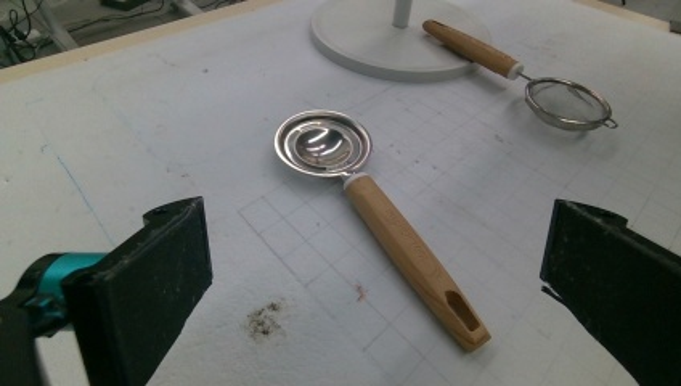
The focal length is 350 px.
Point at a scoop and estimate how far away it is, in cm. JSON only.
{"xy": [322, 140], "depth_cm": 26.5}
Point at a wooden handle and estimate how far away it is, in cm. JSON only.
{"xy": [416, 262], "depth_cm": 19.6}
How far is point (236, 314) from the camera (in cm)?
18.9
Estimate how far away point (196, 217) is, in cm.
8.7
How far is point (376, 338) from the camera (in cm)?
18.4
